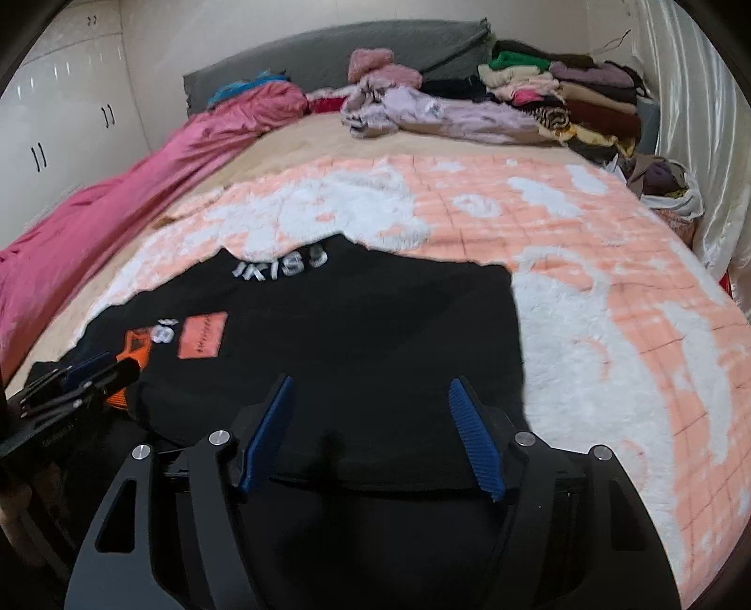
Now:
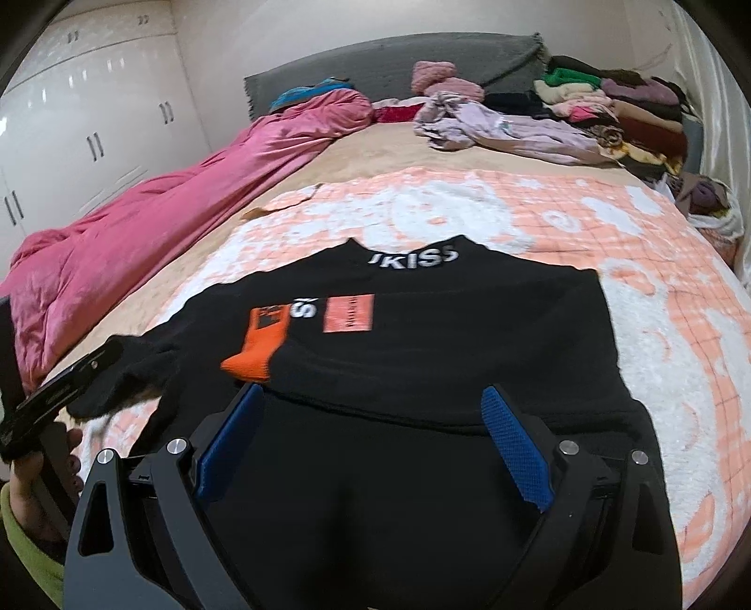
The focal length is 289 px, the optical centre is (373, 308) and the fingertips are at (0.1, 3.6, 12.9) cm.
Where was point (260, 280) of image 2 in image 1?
[144, 300]
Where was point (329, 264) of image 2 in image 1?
[200, 278]
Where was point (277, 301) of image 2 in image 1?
[147, 323]
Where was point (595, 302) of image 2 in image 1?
[499, 309]
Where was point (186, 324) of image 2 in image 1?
[86, 349]
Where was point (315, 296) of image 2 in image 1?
[177, 316]
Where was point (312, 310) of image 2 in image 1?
[170, 334]
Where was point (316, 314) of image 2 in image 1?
[173, 339]
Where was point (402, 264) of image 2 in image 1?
[264, 274]
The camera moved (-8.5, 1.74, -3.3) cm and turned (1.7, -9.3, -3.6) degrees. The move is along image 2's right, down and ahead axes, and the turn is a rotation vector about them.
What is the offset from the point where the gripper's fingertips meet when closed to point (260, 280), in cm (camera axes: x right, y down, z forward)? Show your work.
In image 1: (144, 300)
Lens distortion: too large to triangulate
Estimated depth ≈ 31.8 cm
Right of the camera ≈ -13.2 cm
Down from the camera ≈ -3.2 cm
From the fingertips = (right, down, depth) − fingertips = (-13.2, -3.2, 31.8) − (0.1, 3.6, 12.9) = (-13.3, -6.8, 18.9) cm
Between the fingers? no
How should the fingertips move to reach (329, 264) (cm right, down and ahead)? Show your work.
In image 1: (200, 278)
Lens distortion: too large to triangulate
Estimated depth ≈ 31.2 cm
Right of the camera ≈ -4.8 cm
Down from the camera ≈ -4.9 cm
From the fingertips = (right, down, depth) − fingertips = (-4.8, -4.9, 31.2) − (0.1, 3.6, 12.9) = (-4.9, -8.5, 18.3) cm
Between the fingers? no
